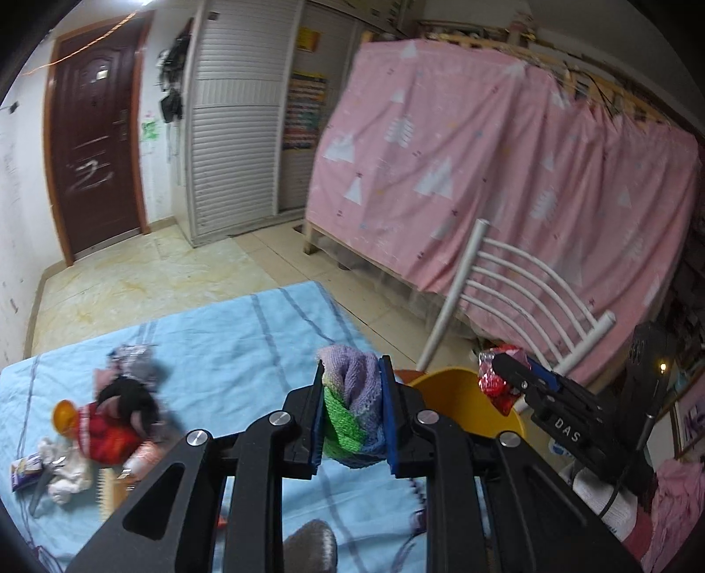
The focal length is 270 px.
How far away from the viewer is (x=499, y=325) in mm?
1084

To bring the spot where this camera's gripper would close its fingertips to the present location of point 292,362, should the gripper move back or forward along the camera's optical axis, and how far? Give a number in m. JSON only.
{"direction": "forward", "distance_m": 0.148}

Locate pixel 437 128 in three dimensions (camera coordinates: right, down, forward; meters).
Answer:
(0.401, -0.832, 1.077)

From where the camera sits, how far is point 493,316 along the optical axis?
1.100 meters

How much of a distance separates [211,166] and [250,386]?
1819 mm

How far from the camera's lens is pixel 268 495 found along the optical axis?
1.79 inches

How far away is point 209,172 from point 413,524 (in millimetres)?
2005

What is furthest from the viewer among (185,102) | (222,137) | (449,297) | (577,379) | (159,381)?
(222,137)

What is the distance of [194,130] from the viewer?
49.17 inches

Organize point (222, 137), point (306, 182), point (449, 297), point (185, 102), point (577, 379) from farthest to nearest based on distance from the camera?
point (306, 182), point (222, 137), point (185, 102), point (577, 379), point (449, 297)

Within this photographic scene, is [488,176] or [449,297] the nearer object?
[449,297]

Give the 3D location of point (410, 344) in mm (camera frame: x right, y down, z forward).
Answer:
(290, 227, 1369)

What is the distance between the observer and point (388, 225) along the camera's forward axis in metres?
1.370

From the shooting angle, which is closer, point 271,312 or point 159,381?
point 159,381

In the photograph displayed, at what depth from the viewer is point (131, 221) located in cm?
167.7

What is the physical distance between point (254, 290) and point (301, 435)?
1533mm

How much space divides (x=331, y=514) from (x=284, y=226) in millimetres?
2231

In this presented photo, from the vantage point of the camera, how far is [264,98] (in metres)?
1.441

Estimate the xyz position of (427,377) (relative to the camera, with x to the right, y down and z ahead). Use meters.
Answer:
(0.121, 0.127, 0.426)

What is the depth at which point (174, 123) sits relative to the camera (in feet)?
4.138

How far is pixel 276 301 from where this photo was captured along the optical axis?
34.9 centimetres

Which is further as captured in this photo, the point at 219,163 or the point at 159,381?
the point at 219,163

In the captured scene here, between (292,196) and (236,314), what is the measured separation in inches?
84.32

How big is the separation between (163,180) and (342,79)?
176.1 cm

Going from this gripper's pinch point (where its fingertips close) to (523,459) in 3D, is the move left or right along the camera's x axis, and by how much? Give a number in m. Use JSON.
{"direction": "right", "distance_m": 0.045}

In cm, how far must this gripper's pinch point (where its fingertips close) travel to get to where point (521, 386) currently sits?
13.3

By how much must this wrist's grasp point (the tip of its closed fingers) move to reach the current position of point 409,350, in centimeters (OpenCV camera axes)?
(28.0, 21.9, 120.8)
